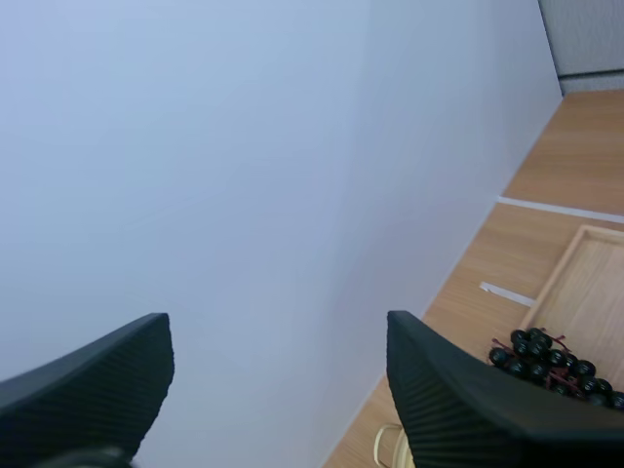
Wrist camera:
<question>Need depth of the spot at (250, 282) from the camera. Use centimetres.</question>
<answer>41.9 centimeters</answer>
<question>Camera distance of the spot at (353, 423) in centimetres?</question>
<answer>58.2 centimeters</answer>
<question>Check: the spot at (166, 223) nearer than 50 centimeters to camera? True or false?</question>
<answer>true</answer>
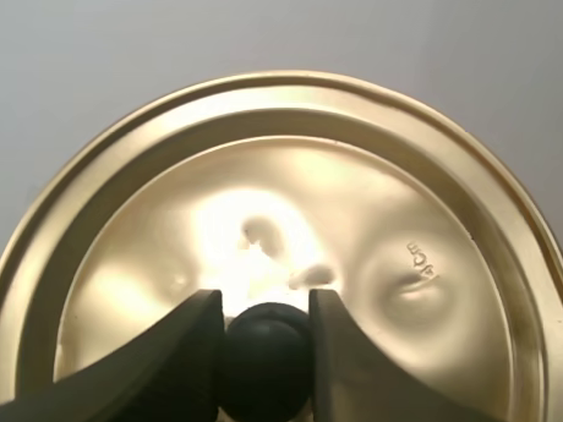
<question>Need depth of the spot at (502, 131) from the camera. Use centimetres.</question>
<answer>54.1 centimeters</answer>
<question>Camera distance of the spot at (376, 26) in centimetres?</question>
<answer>44.7 centimeters</answer>
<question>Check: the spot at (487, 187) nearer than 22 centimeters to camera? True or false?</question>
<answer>true</answer>
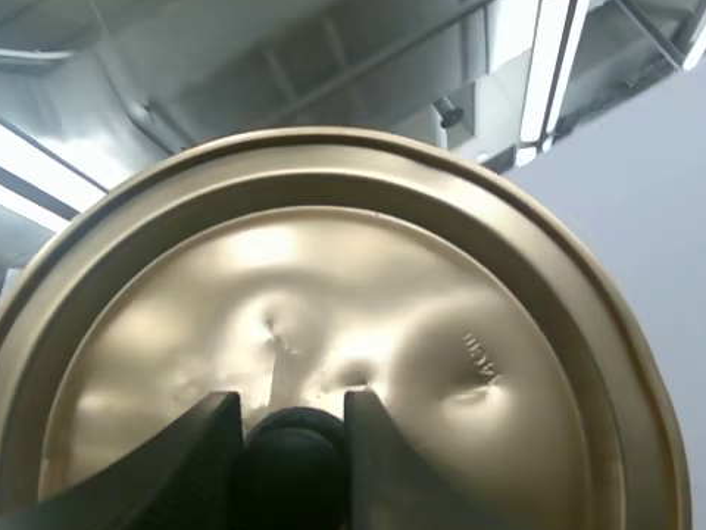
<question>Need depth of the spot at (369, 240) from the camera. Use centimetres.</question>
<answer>14.6 centimeters</answer>
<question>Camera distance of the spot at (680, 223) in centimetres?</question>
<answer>38.2 centimeters</answer>
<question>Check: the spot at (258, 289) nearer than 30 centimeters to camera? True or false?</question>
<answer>true</answer>
